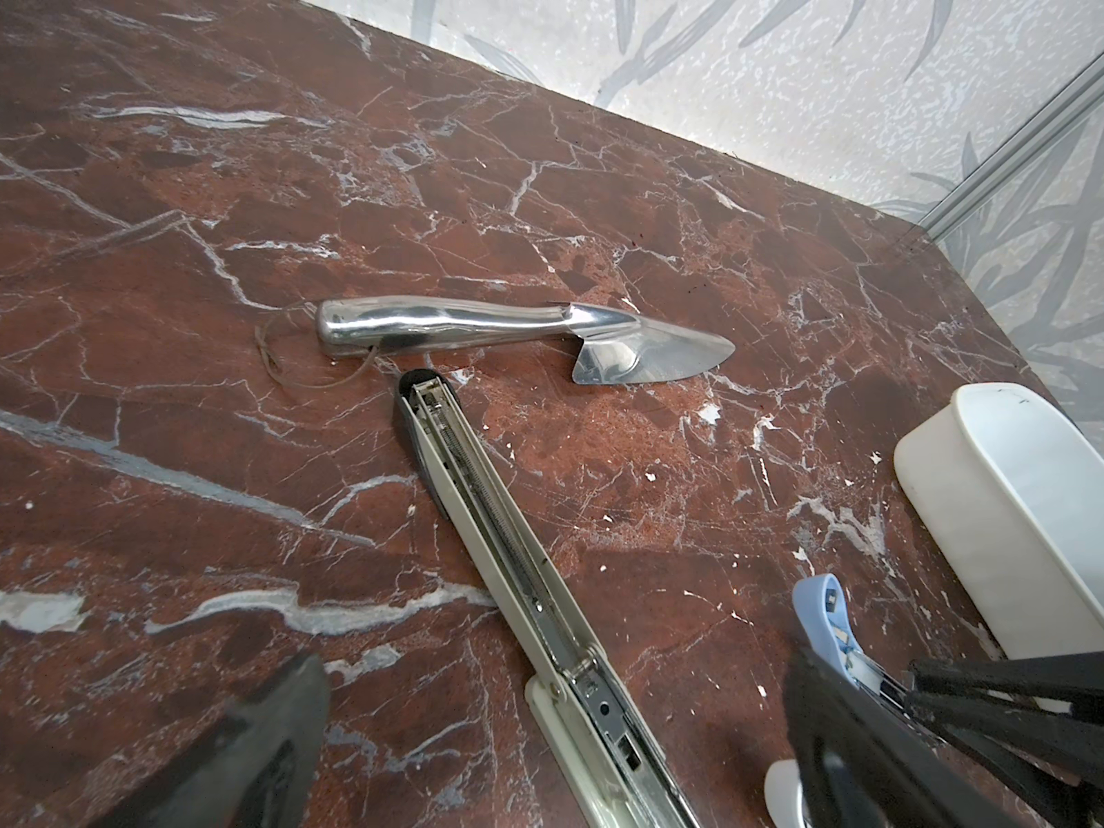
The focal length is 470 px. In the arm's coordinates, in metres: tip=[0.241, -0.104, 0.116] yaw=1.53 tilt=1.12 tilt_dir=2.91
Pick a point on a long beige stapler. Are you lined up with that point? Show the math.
Long beige stapler: at (509, 566)
Going straight down, the gripper lands at: (442, 721)
Gap right in the picture ≈ 0.016 m
Gap up in the picture ≈ 0.050 m
Picture right, in the arm's axes = (cos(yaw), sin(yaw)) = (cos(1.53), sin(1.53)) = (0.041, 0.999)
Picture up, in the arm's axes = (-sin(yaw), cos(yaw)) = (-0.999, 0.041)
Move = gap right · picture right + gap up · picture up = 0.016 · (0.041, 0.999) + 0.050 · (-0.999, 0.041) = (-0.049, 0.018) m
Target = tip + move = (0.241, -0.104) + (-0.049, 0.018) = (0.192, -0.086) m
Length of the move = √((-0.049)² + 0.018²) = 0.052 m
Lined up (within 0.02 m)? 0.052 ≥ 0.02, so no
